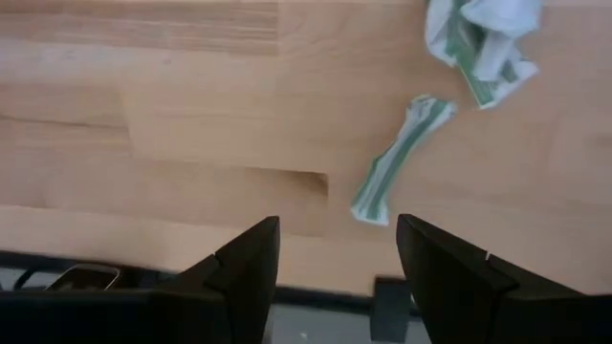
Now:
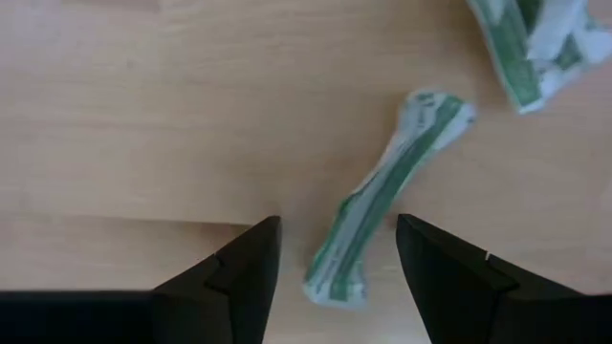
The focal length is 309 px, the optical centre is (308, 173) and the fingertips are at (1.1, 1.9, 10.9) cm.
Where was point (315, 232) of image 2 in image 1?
[357, 177]
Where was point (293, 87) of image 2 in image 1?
[346, 96]
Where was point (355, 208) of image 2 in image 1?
[381, 164]
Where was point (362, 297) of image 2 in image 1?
[387, 218]
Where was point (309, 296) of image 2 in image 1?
[354, 214]
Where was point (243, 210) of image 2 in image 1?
[318, 164]
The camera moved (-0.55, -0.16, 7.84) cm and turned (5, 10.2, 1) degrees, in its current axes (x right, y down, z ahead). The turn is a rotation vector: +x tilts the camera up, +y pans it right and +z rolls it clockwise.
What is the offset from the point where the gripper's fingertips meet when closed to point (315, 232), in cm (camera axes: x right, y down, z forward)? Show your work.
Match in image 1: (357, 177)
Lens distortion: small
Corrected for the turn = (357, 177) rotated by (-5, -10.2, -1) degrees = (302, 204)
Parallax in y = 204 - 232 = -28 px
Pixels from centre = 204 - 173 = 31 px
Depth = (focal length · move down - pixels from centre · move ahead) / parallax = (309 · (-0.16) - 31 · 7.84) / (-28) = (-49.44 - 243.04) / (-28) = -292.48 / (-28) = 10.4 cm
Right of the camera = (x - centre x) · depth / focal length = (315 - 308) · 10.4 / 309 = 0.2 cm
Down from the camera = (y - centre y) · depth / focal length = (232 - 173) · 10.4 / 309 = 2.0 cm
From the fingertips = (right, down, depth) - fingertips = (0.2, 2.0, 10.4) - (1.1, 1.9, 10.9) = (-0.9, 0.1, -0.5) cm
Between the fingers? yes
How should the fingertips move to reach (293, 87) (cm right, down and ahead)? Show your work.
Match in image 1: (346, 96)
Lens distortion: small
Corrected for the turn = (346, 96) rotated by (-5, -10.2, -1) degrees = (289, 124)
Parallax in y = 124 - 87 = 37 px
Pixels from centre = 124 - 173 = -49 px
Depth = (focal length · move down - pixels from centre · move ahead) / parallax = (309 · (-0.16) - (-49) · 7.84) / 37 = (-49.44 - (-384.16)) / 37 = 334.72 / 37 = 9.0 cm
Right of the camera = (x - centre x) · depth / focal length = (293 - 308) · 9.0 / 309 = -0.4 cm
Down from the camera = (y - centre y) · depth / focal length = (87 - 173) · 9.0 / 309 = -2.5 cm
From the fingertips = (right, down, depth) - fingertips = (-0.4, -2.5, 9.0) - (1.1, 1.9, 10.9) = (-1.5, -4.4, -1.9) cm
Between the fingers? no
